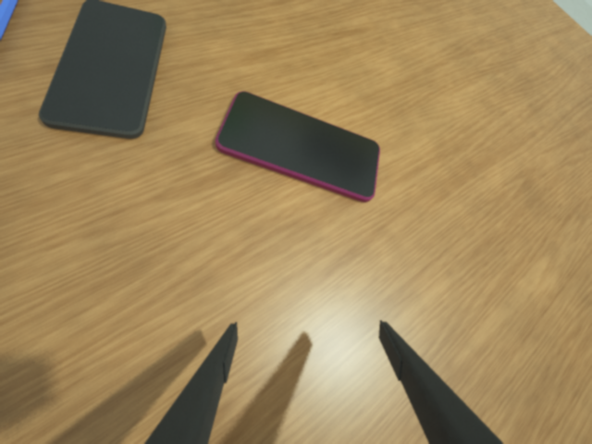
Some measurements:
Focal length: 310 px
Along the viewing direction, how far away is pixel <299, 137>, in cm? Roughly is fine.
28 cm.
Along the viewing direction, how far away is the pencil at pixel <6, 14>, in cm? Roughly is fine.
25 cm.
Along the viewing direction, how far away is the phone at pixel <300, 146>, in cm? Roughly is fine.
27 cm.
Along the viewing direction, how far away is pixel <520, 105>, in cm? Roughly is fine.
41 cm.
